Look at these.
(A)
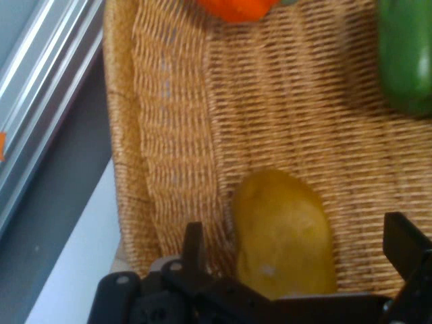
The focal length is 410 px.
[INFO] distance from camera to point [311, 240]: 22.2cm
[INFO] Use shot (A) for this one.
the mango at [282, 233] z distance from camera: 22.2cm
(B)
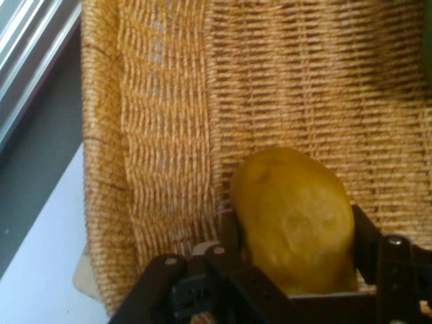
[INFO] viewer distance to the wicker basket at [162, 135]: 22.5cm
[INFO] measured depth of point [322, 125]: 22.2cm
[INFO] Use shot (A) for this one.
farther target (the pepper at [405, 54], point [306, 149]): point [306, 149]
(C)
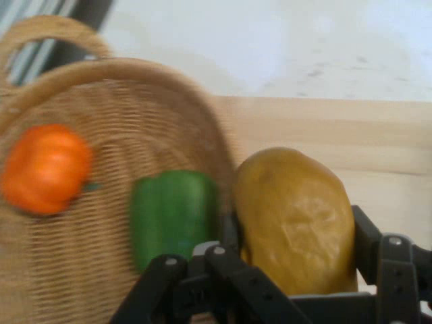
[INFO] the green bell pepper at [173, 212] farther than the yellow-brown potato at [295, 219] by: 15.1cm
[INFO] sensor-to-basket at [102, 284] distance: 35.4cm
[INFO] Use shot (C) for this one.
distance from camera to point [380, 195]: 34.4cm
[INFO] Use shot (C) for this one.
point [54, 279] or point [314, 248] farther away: point [54, 279]
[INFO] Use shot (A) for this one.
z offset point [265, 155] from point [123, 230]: 4.4cm
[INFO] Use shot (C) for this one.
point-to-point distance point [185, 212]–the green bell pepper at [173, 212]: 0.9cm
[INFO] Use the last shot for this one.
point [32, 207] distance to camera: 35.4cm
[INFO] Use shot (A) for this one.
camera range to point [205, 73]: 29.9cm
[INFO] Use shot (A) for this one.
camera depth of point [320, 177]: 26.6cm
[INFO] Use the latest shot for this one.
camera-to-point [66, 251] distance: 36.8cm
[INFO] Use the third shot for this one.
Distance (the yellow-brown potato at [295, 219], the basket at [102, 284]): 25.1cm
